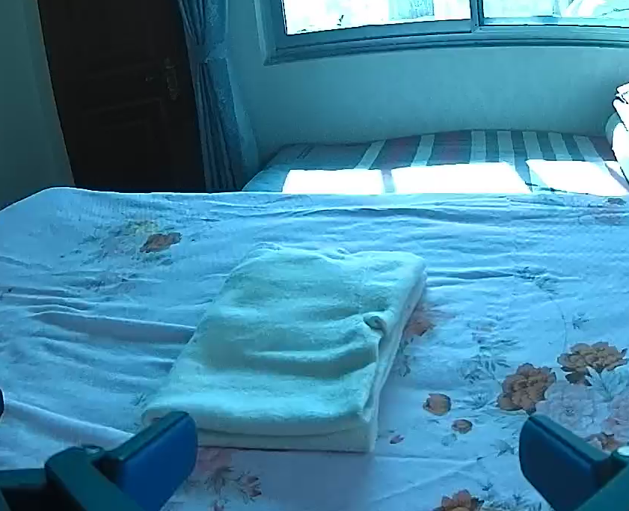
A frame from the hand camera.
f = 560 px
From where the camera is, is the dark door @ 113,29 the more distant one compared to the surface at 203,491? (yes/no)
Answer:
yes
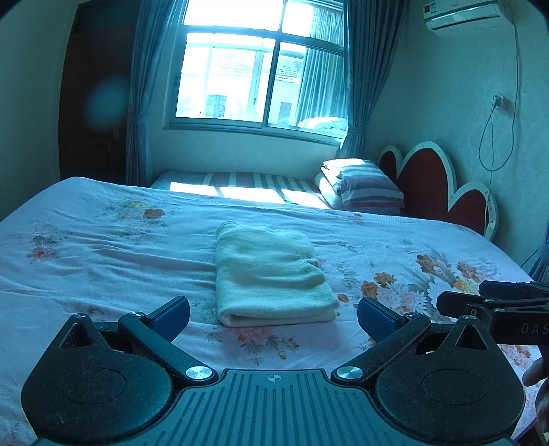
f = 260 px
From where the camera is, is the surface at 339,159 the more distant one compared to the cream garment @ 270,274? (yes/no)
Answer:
yes
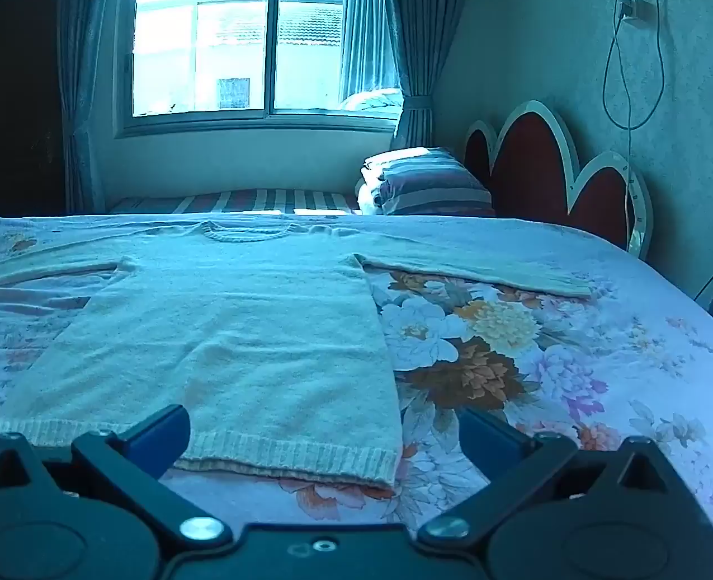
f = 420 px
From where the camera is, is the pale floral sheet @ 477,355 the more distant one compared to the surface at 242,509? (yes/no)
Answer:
yes
